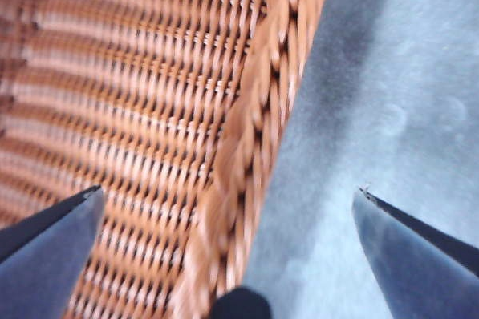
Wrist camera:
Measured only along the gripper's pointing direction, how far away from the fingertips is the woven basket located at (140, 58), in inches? ~3.2 in
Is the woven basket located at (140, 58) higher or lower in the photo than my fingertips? higher
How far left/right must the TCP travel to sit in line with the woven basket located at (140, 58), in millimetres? 52 mm to the left
